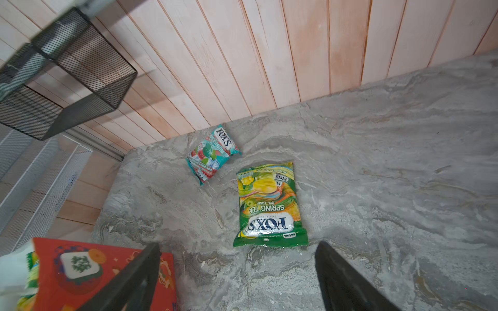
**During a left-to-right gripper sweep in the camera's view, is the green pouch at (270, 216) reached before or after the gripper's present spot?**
after

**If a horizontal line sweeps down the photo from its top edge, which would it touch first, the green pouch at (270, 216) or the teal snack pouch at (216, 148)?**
the teal snack pouch

